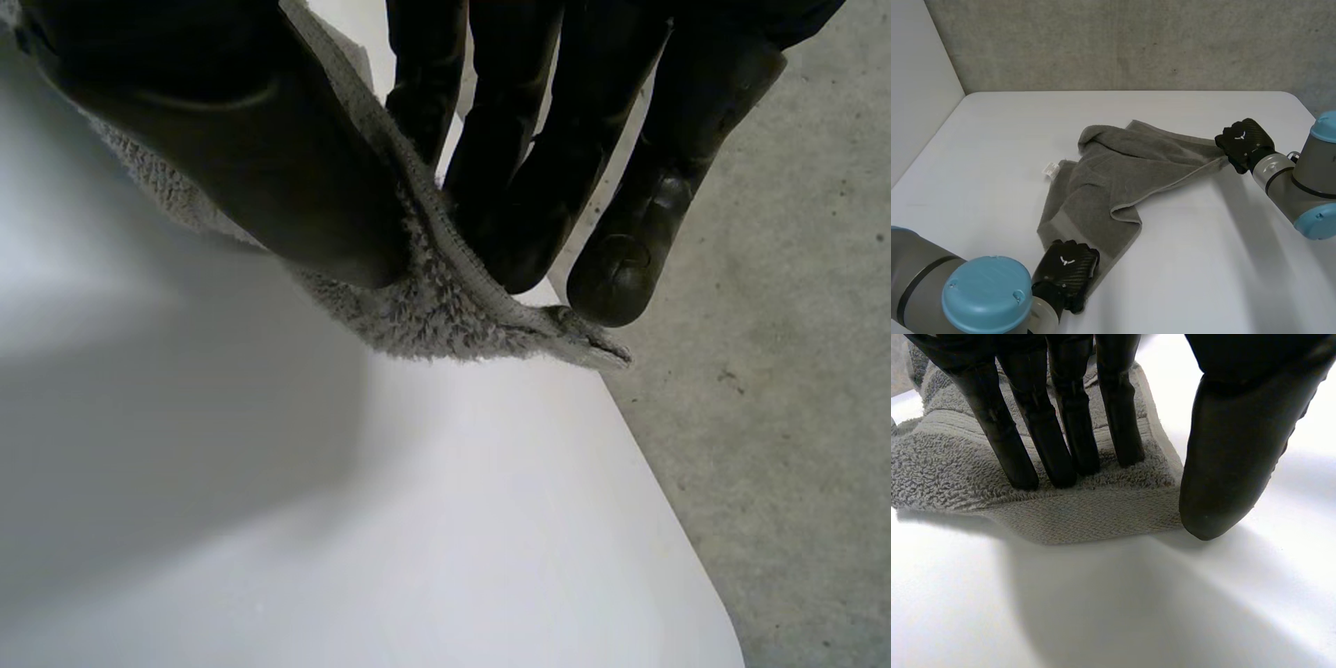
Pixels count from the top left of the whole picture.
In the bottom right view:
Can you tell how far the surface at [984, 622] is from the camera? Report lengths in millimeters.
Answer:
The camera is 127 mm from the surface at [984, 622].
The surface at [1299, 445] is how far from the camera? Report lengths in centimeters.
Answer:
Close to 17.0 cm.
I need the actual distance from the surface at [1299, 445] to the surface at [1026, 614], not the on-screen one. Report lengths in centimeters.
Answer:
Straight line: 18.6 cm.
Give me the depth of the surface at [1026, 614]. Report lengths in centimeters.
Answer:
Roughly 12.6 cm.
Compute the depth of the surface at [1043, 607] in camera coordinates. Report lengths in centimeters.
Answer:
Looks like 12.7 cm.
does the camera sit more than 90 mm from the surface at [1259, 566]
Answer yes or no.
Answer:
yes
